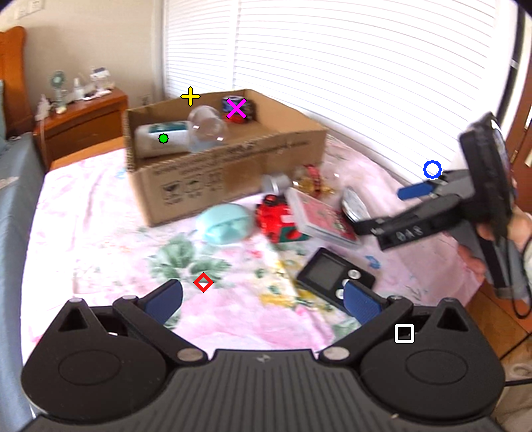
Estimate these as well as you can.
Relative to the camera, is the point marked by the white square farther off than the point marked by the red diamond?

no

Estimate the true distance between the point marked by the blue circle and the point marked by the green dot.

53.3 centimeters

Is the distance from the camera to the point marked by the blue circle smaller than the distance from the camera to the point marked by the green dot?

no

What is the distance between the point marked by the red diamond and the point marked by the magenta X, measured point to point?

34.5 centimeters

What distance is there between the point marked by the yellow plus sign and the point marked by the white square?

47.9 centimeters

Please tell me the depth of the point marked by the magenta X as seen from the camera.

43.3 centimeters

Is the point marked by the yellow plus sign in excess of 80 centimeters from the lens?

no

